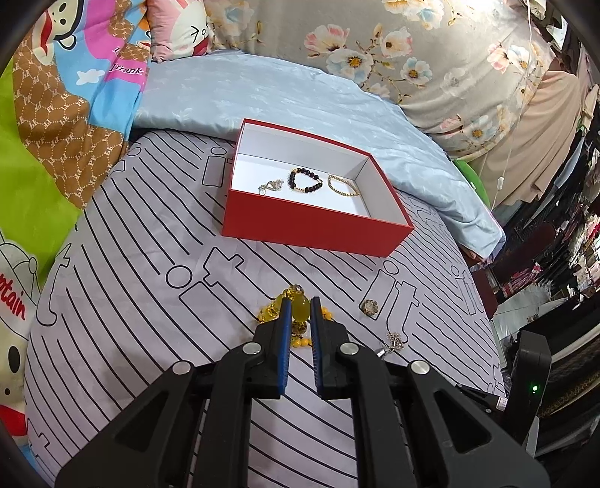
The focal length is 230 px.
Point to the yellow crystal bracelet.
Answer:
[278,305]

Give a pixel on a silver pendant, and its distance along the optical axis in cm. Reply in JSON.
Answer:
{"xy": [272, 186], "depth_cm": 32.6}

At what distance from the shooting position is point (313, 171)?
392 mm

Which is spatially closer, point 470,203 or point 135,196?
point 135,196

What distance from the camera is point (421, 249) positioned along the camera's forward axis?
14.52 inches

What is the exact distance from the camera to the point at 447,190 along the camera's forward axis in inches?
22.71

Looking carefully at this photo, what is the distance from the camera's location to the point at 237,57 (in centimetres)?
68.9

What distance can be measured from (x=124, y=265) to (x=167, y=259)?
1.85 inches

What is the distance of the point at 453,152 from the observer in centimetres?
105.9

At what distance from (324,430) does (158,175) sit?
0.351 m

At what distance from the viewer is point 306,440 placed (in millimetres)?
145

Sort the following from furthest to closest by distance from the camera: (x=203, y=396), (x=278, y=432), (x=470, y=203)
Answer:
(x=470, y=203) > (x=278, y=432) > (x=203, y=396)

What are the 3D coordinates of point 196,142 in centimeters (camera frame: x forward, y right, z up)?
(33.5, -17.4, 17.1)

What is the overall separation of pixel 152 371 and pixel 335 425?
165 mm

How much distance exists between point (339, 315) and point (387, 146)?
1.687ft

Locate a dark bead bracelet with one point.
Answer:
[306, 180]

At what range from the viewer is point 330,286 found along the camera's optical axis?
0.253 metres

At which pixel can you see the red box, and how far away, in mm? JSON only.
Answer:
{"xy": [319, 225], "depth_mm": 246}

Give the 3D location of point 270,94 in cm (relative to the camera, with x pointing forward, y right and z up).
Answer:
(50.5, -7.6, 38.8)

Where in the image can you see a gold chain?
[343,186]

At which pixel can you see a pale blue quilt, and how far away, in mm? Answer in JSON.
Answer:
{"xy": [300, 94], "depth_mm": 599}

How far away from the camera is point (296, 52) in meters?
0.807

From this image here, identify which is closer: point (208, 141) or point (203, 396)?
point (203, 396)
